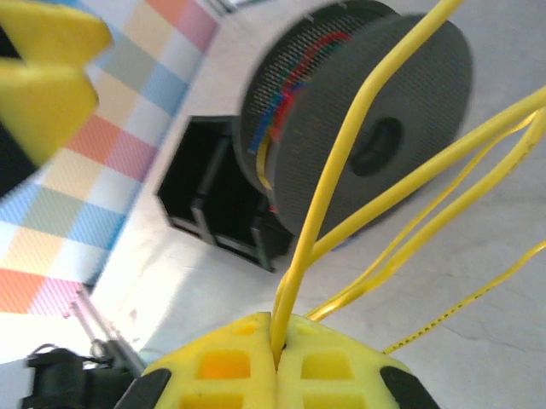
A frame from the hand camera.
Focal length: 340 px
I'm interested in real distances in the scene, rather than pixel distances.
As the crow flies, the spot at (497, 216) to the spot at (430, 106) is 4.6 inches.
The range from the camera to the spot at (119, 37) is 27.0 inches.
Out of the spot at (61, 43) and the spot at (287, 39), closest to the camera is the spot at (61, 43).
The nearer to the camera, of the spot at (430, 106) and the spot at (91, 346), is the spot at (430, 106).
By my estimate, the spot at (69, 156) is 26.5 inches from the camera.
The spot at (497, 216) is at a depth of 11.6 inches.
